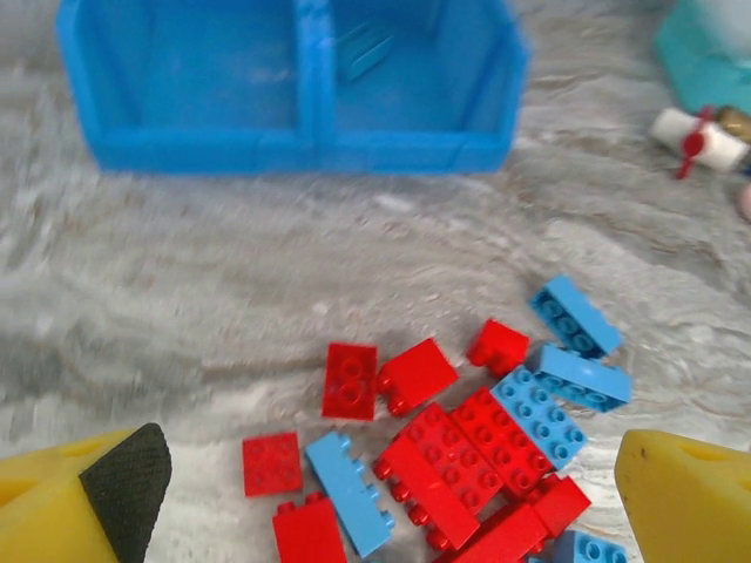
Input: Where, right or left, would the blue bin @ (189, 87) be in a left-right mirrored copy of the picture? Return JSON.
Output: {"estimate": "right"}
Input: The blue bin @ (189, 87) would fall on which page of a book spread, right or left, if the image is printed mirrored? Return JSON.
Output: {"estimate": "right"}
